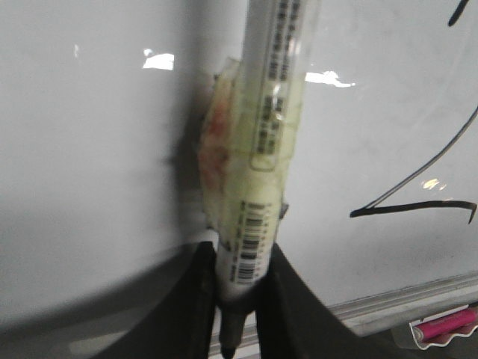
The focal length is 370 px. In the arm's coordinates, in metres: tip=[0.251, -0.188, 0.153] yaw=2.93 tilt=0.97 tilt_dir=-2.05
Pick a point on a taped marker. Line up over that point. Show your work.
Taped marker: pixel (263, 143)
Spot straight below the gripper: (238, 269)
Offset right in the picture ≈ -0.018 m (measured in the arm's xy plane; from this camera angle, the point appears right of the landing spot)
Offset up in the picture ≈ 0.007 m
Picture right, in the arm's axes = (cos(yaw), sin(yaw)) = (cos(2.93), sin(2.93)) = (-0.978, 0.210)
Picture up, in the arm's axes = (-sin(yaw), cos(yaw)) = (-0.210, -0.978)
Move = offset right * picture right + offset up * picture up = -0.018 * (-0.978, 0.210) + 0.007 * (-0.210, -0.978) = (0.016, -0.011) m
Target = tip + move = (0.251, -0.188) + (0.016, -0.011) = (0.267, -0.199) m
Length of the move = sqrt(0.016^2 + (-0.011)^2) = 0.019 m
Already lined up (within 0.02 m)? 0.019 < 0.02, so yes
